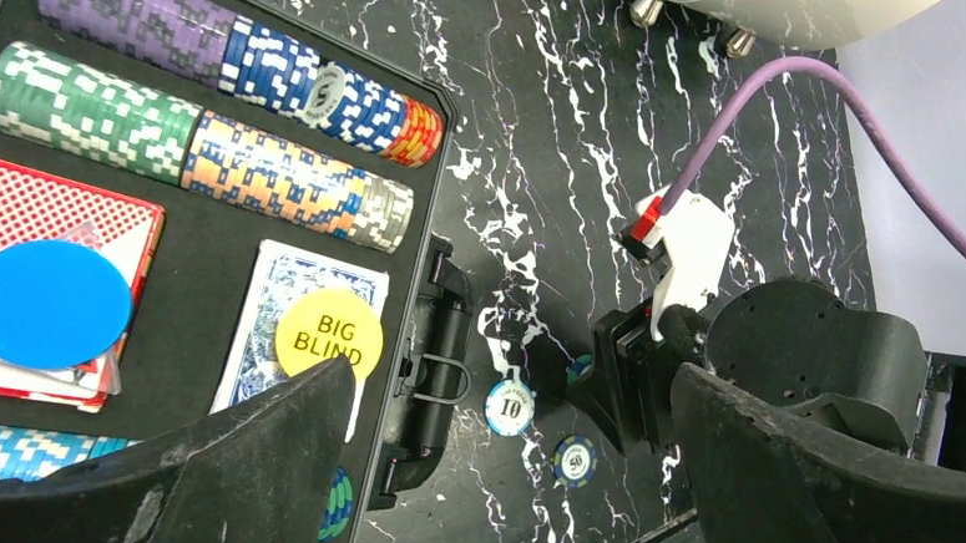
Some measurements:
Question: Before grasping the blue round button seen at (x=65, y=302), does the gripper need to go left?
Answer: yes

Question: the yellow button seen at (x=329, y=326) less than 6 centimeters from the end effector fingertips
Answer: no

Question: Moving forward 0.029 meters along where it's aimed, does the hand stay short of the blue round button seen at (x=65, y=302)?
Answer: yes

